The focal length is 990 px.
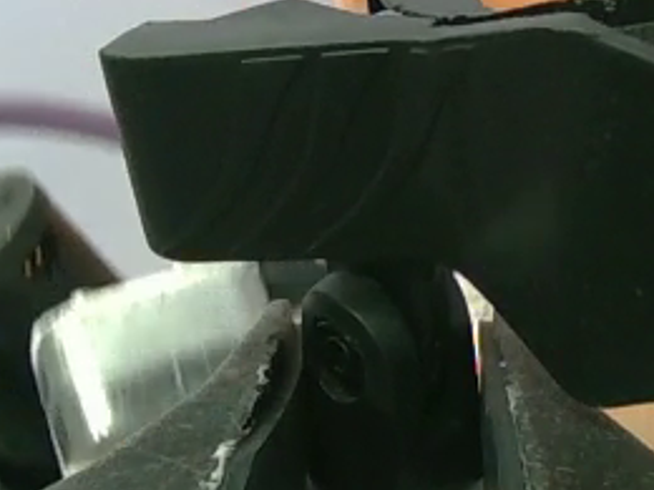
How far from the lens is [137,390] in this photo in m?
0.18

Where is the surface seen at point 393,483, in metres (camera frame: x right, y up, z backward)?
(0.009, -0.031, -0.128)

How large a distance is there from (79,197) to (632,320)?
0.71 metres

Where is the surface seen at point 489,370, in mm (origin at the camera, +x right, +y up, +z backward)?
(19, -14, -113)

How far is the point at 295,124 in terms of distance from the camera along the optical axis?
11.4 cm

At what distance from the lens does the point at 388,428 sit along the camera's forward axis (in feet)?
0.41

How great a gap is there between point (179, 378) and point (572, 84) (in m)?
0.10

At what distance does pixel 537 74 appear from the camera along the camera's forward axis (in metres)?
0.11

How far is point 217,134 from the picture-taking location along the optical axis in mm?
116

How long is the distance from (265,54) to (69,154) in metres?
0.69

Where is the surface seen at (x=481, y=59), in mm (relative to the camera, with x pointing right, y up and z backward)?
(17, 20, -107)

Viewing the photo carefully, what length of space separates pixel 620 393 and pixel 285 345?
0.137ft

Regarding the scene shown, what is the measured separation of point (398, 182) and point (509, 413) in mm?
32

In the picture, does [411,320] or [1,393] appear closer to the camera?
[411,320]

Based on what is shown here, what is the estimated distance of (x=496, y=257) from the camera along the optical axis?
11.7 cm

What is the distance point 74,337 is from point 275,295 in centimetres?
3.7

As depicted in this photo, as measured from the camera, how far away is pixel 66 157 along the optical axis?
776mm

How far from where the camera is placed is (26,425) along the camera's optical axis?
26.6cm

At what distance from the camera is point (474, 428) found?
13.0 cm
